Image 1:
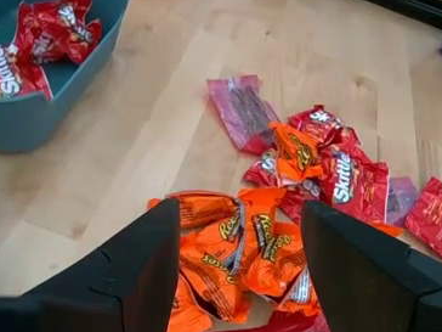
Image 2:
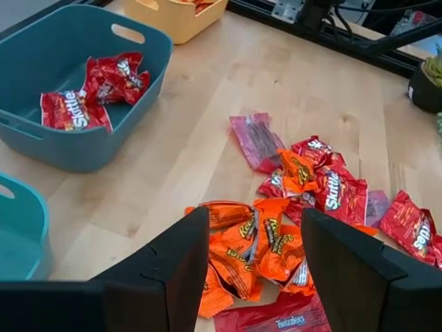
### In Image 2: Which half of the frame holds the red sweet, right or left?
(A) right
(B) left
(A) right

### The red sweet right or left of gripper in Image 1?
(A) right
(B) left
(A) right

